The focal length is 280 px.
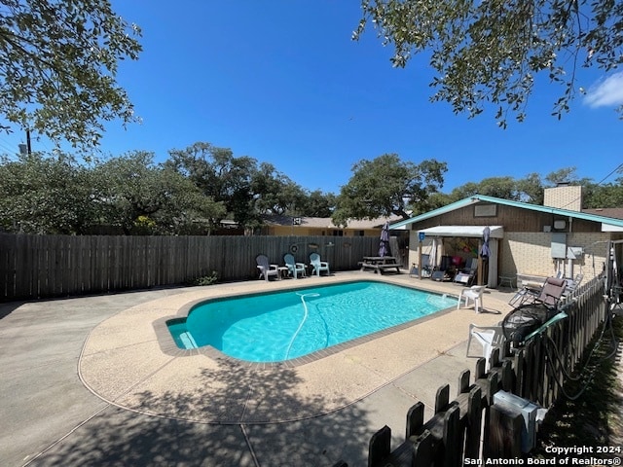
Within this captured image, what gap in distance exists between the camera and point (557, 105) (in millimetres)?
3465

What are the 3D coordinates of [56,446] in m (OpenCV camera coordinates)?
(-2.10, 1.75, 2.31)

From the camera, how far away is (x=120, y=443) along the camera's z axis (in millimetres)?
2355

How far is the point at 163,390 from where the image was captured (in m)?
3.20

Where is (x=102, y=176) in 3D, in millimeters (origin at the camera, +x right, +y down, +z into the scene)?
(-9237, -2519, 12406)

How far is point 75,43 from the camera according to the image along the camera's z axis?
351 centimetres

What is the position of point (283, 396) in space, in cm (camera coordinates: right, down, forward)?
(-31, 183, 314)

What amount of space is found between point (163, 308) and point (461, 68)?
7455 mm

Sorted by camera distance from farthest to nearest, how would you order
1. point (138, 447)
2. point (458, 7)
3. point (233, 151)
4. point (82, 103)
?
1. point (233, 151)
2. point (82, 103)
3. point (458, 7)
4. point (138, 447)

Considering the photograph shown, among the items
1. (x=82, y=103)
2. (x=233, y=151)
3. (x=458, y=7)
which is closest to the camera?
(x=458, y=7)

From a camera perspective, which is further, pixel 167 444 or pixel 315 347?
pixel 315 347

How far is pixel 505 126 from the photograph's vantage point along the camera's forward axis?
12.7 ft

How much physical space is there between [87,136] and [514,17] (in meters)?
5.87

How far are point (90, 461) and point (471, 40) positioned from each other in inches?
229

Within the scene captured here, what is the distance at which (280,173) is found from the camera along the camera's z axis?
1214 inches

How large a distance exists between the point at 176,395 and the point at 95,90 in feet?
13.7

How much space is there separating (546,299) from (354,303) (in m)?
5.04

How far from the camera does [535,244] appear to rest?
10.6 meters

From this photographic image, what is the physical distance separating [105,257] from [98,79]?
20.5ft

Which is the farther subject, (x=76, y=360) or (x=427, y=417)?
(x=76, y=360)

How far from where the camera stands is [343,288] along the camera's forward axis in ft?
36.9

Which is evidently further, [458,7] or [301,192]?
[301,192]

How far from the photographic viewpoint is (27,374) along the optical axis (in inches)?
136
